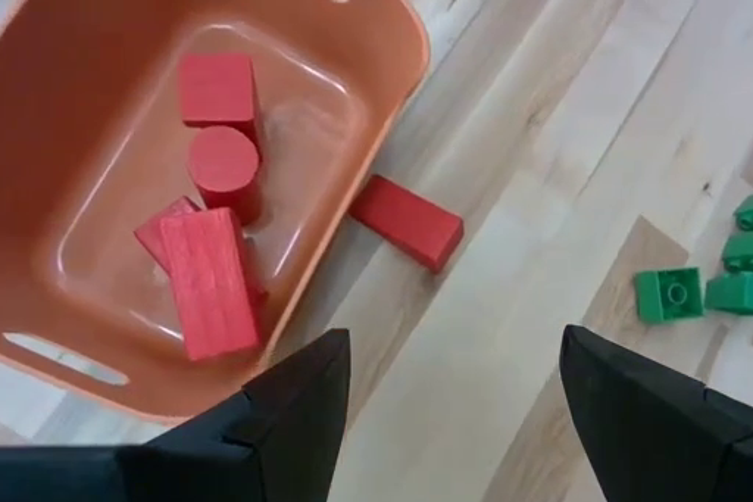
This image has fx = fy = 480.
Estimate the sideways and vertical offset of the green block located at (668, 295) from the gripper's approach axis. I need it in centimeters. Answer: Right by 15.0 centimetres; down by 6.0 centimetres
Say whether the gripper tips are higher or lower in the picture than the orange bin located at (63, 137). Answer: Lower
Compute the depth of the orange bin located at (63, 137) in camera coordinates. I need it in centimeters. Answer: Approximately 22.4 centimetres
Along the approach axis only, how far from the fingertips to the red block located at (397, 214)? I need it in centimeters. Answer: Approximately 17.0 centimetres
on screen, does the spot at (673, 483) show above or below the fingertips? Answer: Below
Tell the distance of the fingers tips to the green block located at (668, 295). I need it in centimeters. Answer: Approximately 23.9 centimetres
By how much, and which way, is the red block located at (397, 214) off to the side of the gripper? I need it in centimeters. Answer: Left by 1.8 centimetres
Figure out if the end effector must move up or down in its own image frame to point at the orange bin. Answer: Up
